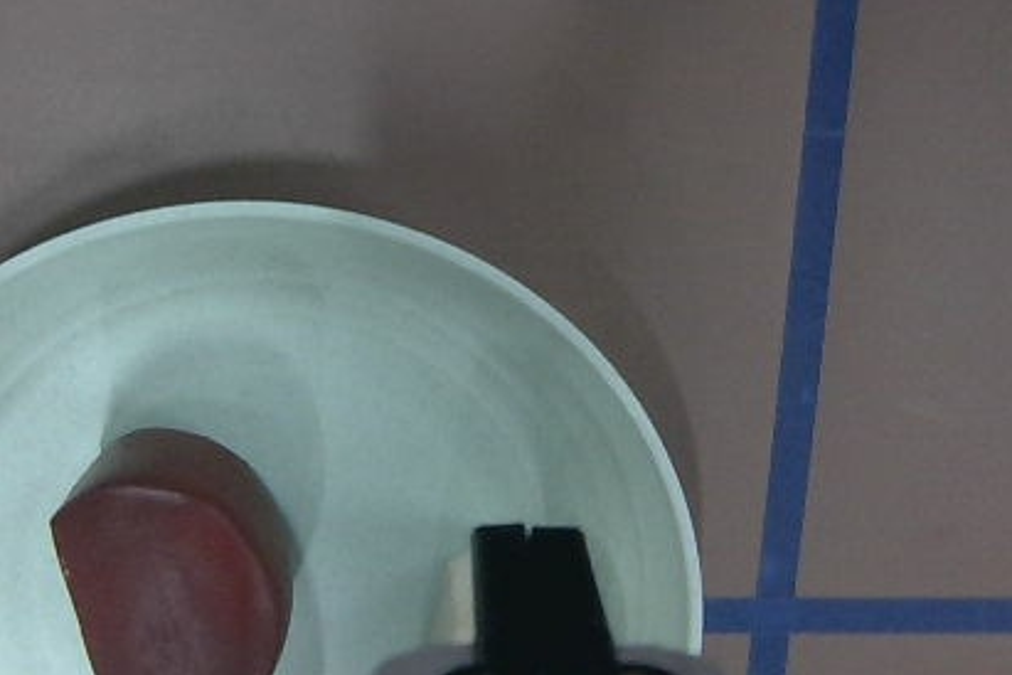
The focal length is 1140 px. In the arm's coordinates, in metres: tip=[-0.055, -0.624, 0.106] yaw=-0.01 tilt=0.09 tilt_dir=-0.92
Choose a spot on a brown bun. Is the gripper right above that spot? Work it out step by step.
Brown bun: pixel (173, 580)
Where the gripper would land: (465, 361)
Error right in the picture ≈ -0.062 m
Error up in the picture ≈ -0.033 m
Picture right, in the arm's axes = (cos(yaw), sin(yaw)) = (cos(-0.01), sin(-0.01)) = (1.000, -0.010)
Picture up, in the arm's axes = (-sin(yaw), cos(yaw)) = (0.010, 1.000)
Move = error right × picture right + error up × picture up = -0.062 × (1.000, -0.010) + (-0.033) × (0.010, 1.000) = (-0.062, -0.032) m
Target = tip + move = (-0.055, -0.624) + (-0.062, -0.032) = (-0.117, -0.656) m
Distance to move = √((-0.062)² + (-0.032)²) = 0.070 m
Lined up (within 0.02 m)? 0.070 ≥ 0.02, so no
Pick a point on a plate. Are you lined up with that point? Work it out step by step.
Plate: pixel (380, 309)
Where the gripper would land: (465, 361)
Error right in the picture ≈ -0.019 m
Error up in the picture ≈ 0.013 m
Picture right, in the arm's axes = (cos(yaw), sin(yaw)) = (cos(-0.01), sin(-0.01)) = (1.000, -0.010)
Picture up, in the arm's axes = (-sin(yaw), cos(yaw)) = (0.010, 1.000)
Move = error right × picture right + error up × picture up = -0.019 × (1.000, -0.010) + 0.013 × (0.010, 1.000) = (-0.019, 0.013) m
Target = tip + move = (-0.055, -0.624) + (-0.019, 0.013) = (-0.074, -0.611) m
Distance to move = √((-0.019)² + 0.013²) = 0.023 m
Lined up (within 0.02 m)? 0.023 ≥ 0.02, so no
